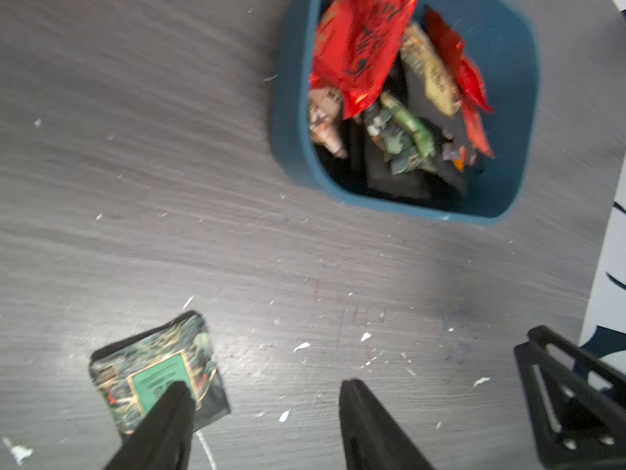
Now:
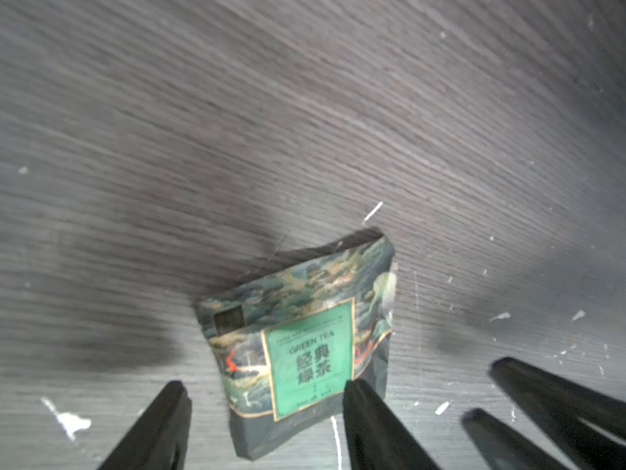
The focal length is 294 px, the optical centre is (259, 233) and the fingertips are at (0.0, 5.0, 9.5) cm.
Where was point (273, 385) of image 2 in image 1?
[141, 410]
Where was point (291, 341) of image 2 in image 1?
[148, 380]
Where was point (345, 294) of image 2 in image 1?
[175, 349]
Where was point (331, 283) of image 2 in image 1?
[166, 344]
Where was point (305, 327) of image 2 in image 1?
[155, 371]
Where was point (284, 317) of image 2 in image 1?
[140, 367]
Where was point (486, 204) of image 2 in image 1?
[259, 286]
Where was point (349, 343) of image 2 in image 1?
[187, 377]
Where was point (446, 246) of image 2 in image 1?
[241, 312]
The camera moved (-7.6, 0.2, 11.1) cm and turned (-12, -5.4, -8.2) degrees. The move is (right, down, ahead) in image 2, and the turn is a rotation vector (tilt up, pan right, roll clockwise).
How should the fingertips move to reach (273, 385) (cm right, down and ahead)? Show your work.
Match in image 1: (141, 410)
Lens distortion: small
Corrected for the turn = (141, 410) rotated by (12, 5.4, 8.2) degrees = (164, 316)
Parallax in x = 164 − 273 = -109 px
Pixels from centre = 164 − 259 = -95 px
Depth = (focal length × move right − pixels from centre × move ahead) / parallax = (294 × (-7.6) − (-95) × 11.1) / (-109) = (-2234.4 − (-1054.5)) / (-109) = -1179.9 / (-109) = 10.8 cm
Right of the camera ≈ 0.5 cm
Down from the camera ≈ 5.2 cm
Offset = (right, down, depth) − fingertips = (0.5, 5.2, 10.8) − (0.0, 5.0, 9.5) = (0.5, 0.2, 1.3) cm
Would closing now pinch that exact spot? maybe
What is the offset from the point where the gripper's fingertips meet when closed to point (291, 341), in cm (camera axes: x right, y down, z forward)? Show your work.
Match in image 1: (148, 380)
Lens distortion: small
Corrected for the turn = (148, 380) rotated by (12, 5.4, 8.2) degrees = (172, 293)
Parallax in x = 172 − 291 = -119 px
Pixels from centre = 172 − 259 = -87 px
Depth = (focal length × move right − pixels from centre × move ahead) / parallax = (294 × (-7.6) − (-87) × 11.1) / (-119) = (-2234.4 − (-965.7)) / (-119) = -1268.7 / (-119) = 10.7 cm
Right of the camera ≈ 1.2 cm
Down from the camera ≈ 3.6 cm
Offset = (right, down, depth) − fingertips = (1.2, 3.6, 10.7) − (0.0, 5.0, 9.5) = (1.2, -1.4, 1.2) cm
Would closing now pinch that exact spot? no
